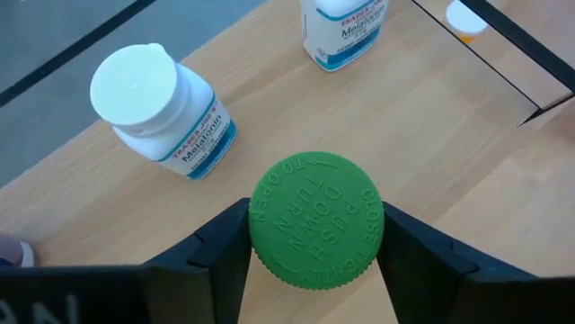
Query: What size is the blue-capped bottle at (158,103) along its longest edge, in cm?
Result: 9cm end to end.
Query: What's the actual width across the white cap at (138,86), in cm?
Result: Probably around 4cm.
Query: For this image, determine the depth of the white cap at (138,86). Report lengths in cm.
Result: Estimated at 12cm.
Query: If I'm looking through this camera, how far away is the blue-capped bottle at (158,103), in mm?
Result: Its depth is about 121mm.
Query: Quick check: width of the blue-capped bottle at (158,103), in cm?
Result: Probably around 5cm.
